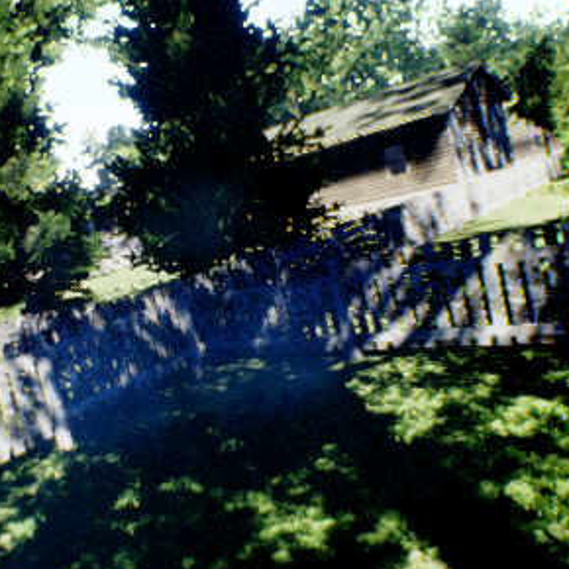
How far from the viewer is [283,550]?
427 centimetres

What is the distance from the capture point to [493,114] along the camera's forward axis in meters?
38.0

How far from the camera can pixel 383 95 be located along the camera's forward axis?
3647 cm

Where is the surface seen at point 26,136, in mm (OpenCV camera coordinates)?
(-6867, -3980, 15740)

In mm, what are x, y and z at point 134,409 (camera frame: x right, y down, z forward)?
(-2066, 1699, 8319)

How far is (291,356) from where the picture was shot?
9.53 metres

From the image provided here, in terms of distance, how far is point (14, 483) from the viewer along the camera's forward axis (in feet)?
20.4

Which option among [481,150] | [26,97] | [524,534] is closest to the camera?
[524,534]

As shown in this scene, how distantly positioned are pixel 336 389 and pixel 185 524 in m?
3.08

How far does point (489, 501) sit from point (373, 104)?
33.0 m

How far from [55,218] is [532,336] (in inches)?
468

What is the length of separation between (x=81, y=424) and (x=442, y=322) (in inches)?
186

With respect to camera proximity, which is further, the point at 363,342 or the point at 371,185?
the point at 371,185

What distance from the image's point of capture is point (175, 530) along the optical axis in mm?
4717

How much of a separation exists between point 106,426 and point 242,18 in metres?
8.66

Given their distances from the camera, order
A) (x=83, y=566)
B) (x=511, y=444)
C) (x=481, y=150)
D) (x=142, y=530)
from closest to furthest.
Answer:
(x=83, y=566), (x=142, y=530), (x=511, y=444), (x=481, y=150)

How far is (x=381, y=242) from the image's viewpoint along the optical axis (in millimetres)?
15751

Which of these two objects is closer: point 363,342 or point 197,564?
point 197,564

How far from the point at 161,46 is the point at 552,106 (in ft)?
114

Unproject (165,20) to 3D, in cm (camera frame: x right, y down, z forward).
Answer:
(-250, -547, 1283)

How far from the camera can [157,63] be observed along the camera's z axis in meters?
12.6

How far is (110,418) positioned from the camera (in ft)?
26.0
